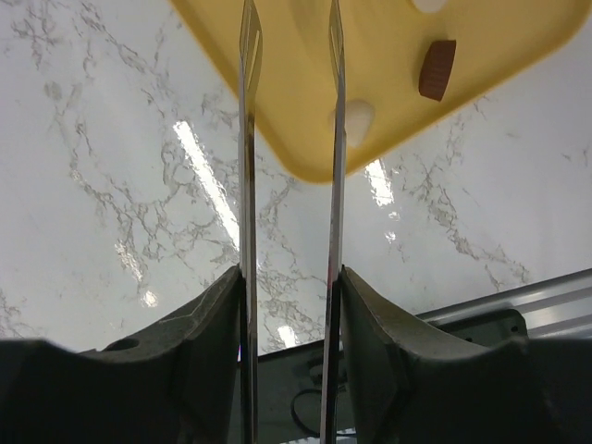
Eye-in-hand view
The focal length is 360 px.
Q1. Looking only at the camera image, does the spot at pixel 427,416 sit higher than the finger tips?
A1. No.

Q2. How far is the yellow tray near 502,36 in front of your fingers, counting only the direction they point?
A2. Close to 6.3 in.

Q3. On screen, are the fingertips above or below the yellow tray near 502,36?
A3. In the image, the fingertips are below the yellow tray near 502,36.

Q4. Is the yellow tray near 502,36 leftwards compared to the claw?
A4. No

